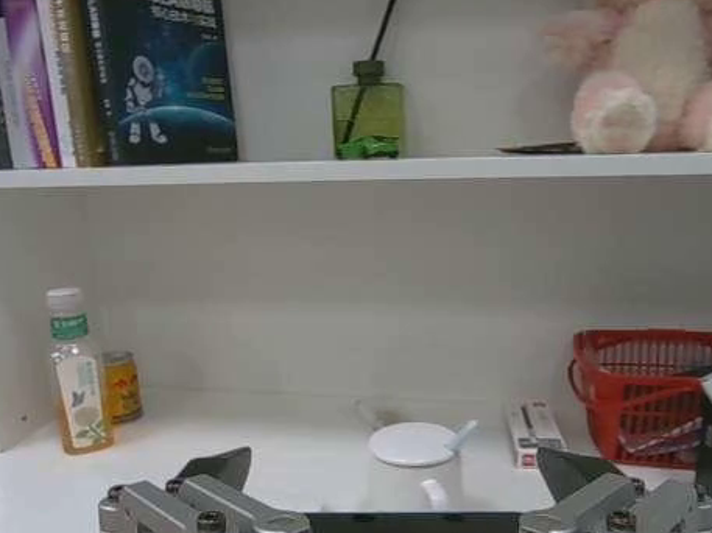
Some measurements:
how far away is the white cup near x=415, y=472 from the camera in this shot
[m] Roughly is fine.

0.52

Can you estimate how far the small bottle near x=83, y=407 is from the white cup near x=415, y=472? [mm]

443

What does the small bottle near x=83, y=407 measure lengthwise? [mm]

205

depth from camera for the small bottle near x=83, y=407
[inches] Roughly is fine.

29

